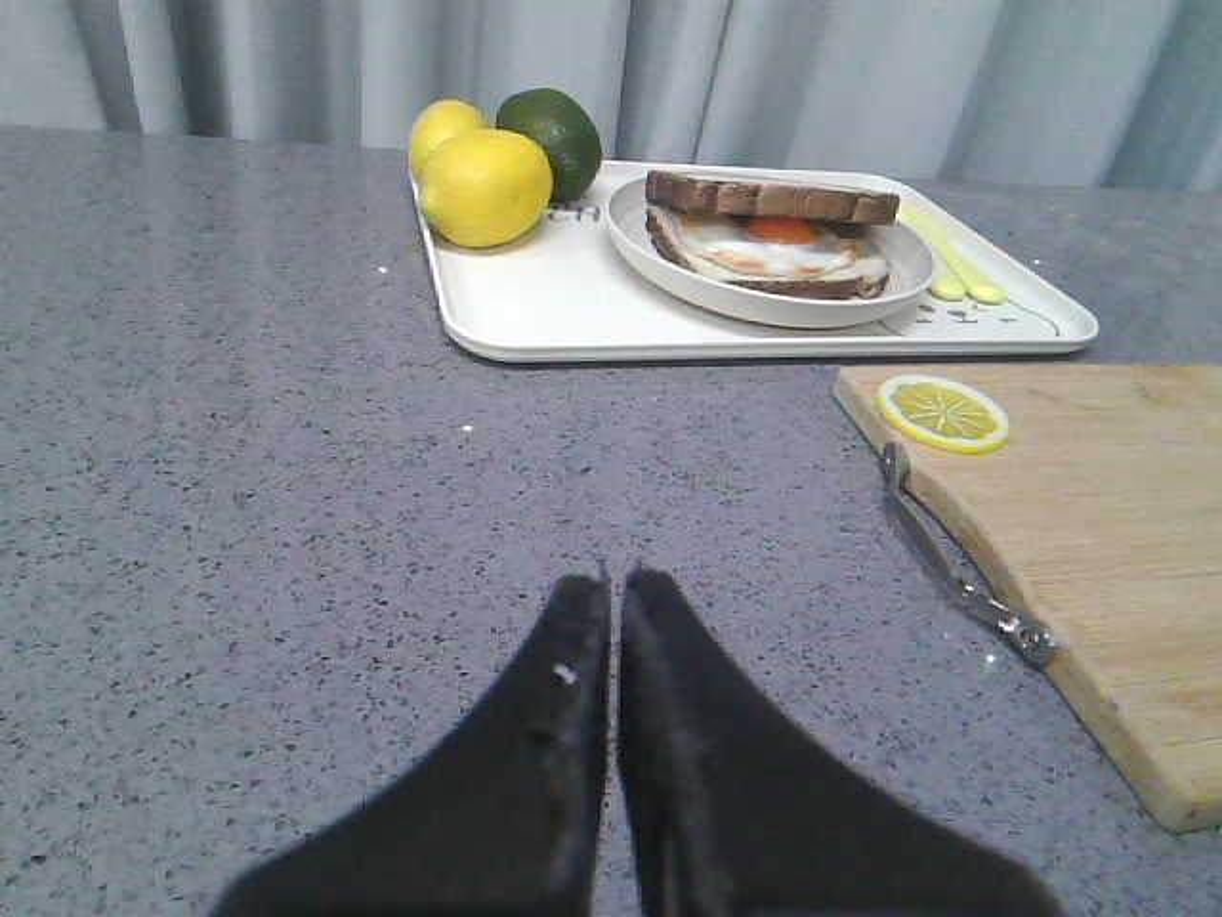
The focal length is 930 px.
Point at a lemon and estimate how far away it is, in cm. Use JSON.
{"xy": [948, 415], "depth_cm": 42.7}
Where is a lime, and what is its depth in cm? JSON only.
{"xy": [545, 113], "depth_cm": 59.1}
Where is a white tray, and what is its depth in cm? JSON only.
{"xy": [548, 297], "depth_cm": 50.8}
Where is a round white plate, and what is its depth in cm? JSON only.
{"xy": [905, 249], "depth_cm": 58.6}
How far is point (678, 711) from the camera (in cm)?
8.4
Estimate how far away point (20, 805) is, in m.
0.23
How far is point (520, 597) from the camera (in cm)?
31.4
